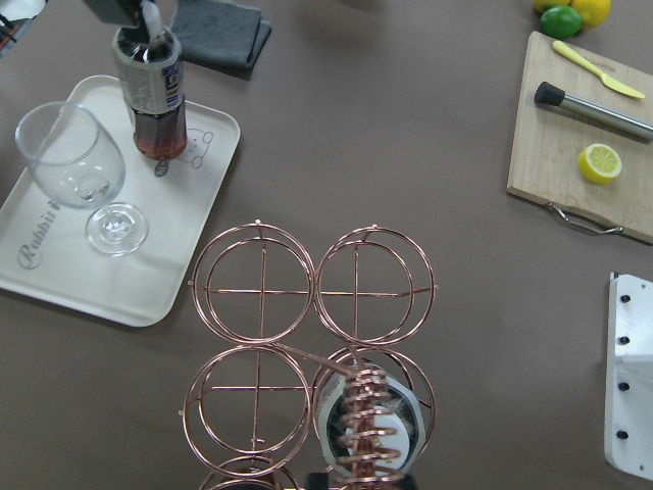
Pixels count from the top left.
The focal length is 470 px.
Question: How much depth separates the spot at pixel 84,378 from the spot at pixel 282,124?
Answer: Estimated 16.4 centimeters.

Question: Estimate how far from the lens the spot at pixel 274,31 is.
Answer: That's 72.8 centimeters.

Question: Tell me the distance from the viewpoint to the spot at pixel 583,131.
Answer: 74.3 centimeters from the camera.

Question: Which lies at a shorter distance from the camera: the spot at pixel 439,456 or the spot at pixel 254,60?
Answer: The spot at pixel 439,456.

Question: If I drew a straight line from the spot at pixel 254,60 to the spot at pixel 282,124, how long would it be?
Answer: Estimated: 11.4 centimeters.

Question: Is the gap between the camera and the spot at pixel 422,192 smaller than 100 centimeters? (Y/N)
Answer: Y

